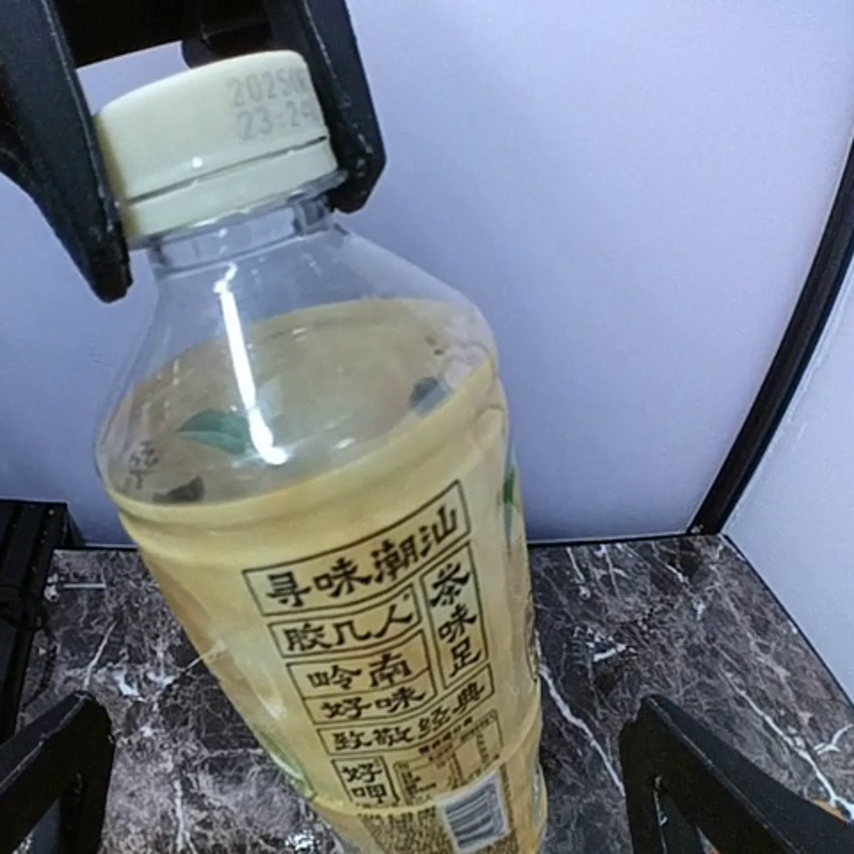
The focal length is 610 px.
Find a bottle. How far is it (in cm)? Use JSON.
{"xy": [303, 449], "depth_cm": 6.1}
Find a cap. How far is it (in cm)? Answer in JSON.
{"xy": [228, 134], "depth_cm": 5.8}
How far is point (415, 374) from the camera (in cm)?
6.5
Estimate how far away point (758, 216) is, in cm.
46.6
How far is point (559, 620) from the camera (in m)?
0.48
